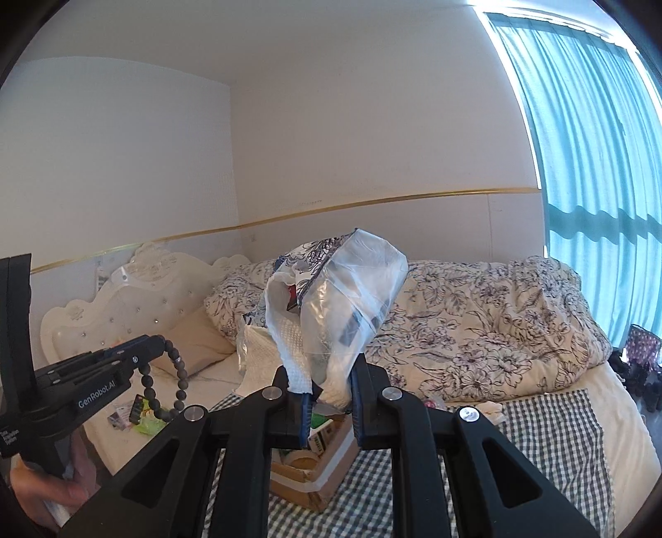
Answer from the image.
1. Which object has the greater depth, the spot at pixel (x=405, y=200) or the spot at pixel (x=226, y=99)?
the spot at pixel (x=226, y=99)
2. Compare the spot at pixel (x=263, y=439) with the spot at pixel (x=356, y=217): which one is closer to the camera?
the spot at pixel (x=263, y=439)
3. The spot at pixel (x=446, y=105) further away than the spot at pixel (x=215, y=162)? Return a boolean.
false
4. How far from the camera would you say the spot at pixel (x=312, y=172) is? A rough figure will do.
5 feet
